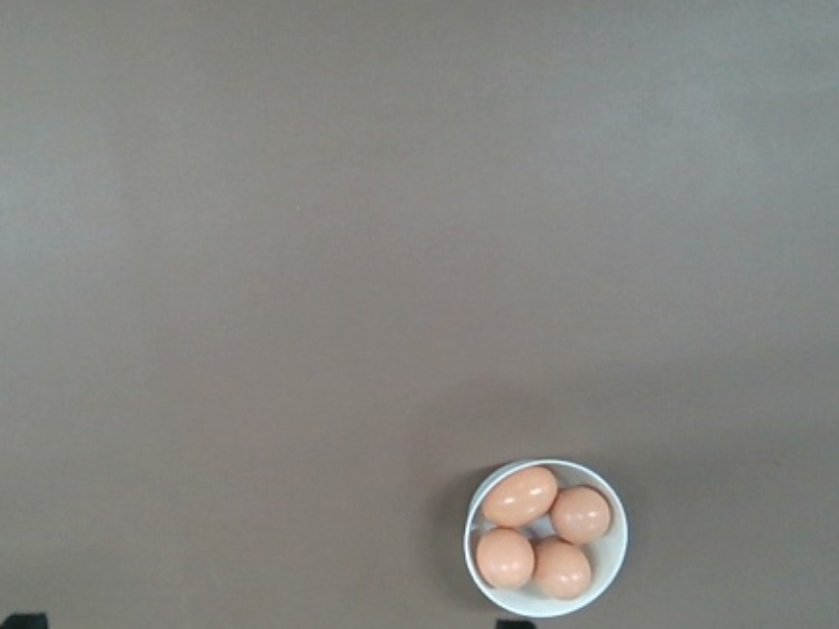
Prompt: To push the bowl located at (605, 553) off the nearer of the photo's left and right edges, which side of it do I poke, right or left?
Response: left

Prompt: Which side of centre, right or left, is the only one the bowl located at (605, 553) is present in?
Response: right

